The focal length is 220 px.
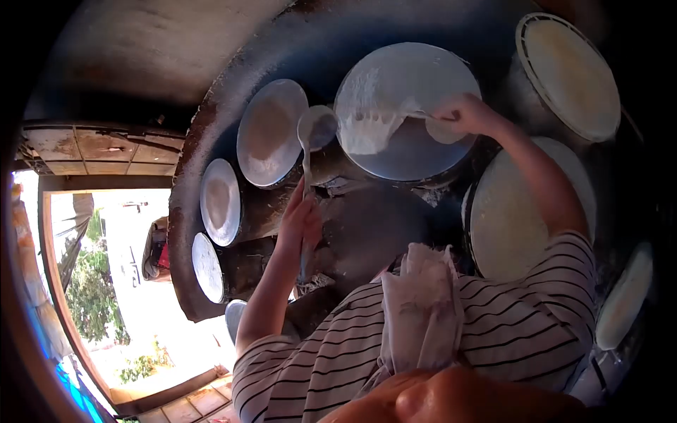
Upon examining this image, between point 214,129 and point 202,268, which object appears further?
point 202,268

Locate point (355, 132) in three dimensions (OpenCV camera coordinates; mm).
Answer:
(32, -171, 493)

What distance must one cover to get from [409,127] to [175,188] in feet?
3.634

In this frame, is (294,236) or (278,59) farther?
(278,59)

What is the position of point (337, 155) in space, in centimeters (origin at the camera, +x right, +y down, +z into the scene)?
(-1.6, -17.4, 76.0)

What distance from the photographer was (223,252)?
2.820ft

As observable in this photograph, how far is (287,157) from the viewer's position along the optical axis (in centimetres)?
62.3

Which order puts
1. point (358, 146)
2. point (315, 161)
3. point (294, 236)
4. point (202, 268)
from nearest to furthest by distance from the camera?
1. point (294, 236)
2. point (358, 146)
3. point (315, 161)
4. point (202, 268)

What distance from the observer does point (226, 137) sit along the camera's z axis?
36.19 inches

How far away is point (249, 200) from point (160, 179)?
2.084m

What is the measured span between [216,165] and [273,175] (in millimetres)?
362

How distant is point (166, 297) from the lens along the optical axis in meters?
1.190

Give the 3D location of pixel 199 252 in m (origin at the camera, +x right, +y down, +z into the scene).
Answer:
(-0.760, 0.253, 0.954)

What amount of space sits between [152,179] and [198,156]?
177.0cm

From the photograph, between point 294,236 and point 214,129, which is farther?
point 214,129

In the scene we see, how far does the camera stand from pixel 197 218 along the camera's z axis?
1.152m

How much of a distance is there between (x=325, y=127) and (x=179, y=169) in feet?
2.816

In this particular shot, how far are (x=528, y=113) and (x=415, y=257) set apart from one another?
0.572m

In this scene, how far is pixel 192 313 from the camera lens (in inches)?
41.04

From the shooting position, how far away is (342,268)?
160.6 cm

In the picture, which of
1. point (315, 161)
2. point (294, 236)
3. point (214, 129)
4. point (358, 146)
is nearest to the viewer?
point (294, 236)

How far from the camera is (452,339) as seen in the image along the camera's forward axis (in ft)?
0.483

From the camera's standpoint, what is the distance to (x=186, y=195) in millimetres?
969
